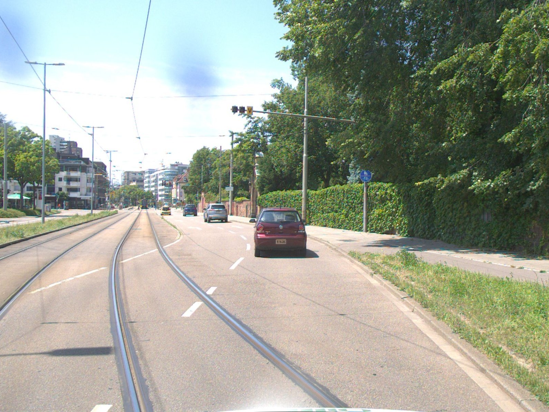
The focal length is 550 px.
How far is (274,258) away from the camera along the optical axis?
17.1 metres

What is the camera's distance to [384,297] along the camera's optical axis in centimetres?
982

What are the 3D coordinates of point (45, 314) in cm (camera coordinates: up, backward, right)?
(-151, -827, -335)

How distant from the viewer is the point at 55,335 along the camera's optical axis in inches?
273

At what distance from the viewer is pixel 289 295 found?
9964 mm

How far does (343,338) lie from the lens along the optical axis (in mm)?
6686

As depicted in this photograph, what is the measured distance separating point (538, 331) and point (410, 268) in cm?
614

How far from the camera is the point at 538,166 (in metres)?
13.4

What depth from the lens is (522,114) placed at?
1489 cm

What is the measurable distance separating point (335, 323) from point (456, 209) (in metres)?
13.6

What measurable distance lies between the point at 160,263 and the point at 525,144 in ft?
33.3

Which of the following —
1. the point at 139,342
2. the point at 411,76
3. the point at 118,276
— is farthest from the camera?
the point at 411,76

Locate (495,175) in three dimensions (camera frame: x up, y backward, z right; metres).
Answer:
(0.85, -15.74, 6.40)

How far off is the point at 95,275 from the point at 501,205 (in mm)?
11943

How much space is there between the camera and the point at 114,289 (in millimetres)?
10917

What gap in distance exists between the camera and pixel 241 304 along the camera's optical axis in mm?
9176

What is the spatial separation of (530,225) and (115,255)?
13.2 meters

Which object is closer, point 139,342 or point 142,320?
point 139,342

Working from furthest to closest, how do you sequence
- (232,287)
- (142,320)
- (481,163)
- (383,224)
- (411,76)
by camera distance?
(383,224) → (481,163) → (411,76) → (232,287) → (142,320)

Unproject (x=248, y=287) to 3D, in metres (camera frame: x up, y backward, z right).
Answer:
(-1.54, -11.08, -0.51)

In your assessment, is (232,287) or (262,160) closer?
(232,287)

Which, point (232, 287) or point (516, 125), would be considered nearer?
point (232, 287)

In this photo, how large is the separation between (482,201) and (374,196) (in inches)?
363
